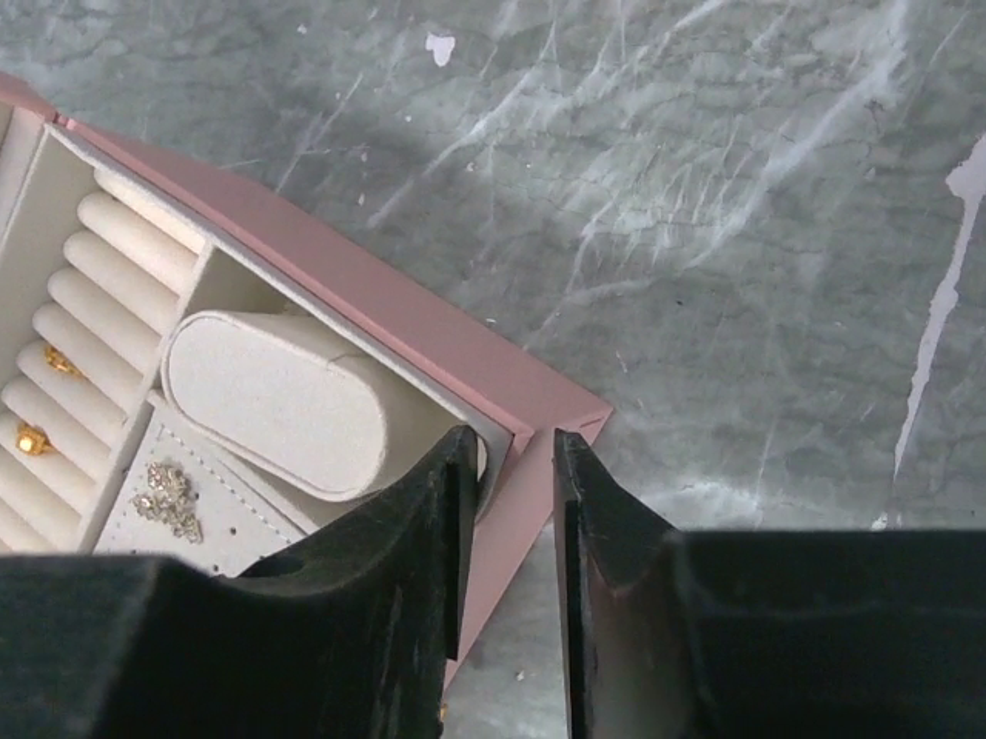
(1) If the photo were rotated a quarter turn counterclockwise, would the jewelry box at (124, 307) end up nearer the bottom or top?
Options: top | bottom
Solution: bottom
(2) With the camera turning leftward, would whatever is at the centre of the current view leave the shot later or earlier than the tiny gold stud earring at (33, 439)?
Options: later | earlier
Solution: earlier
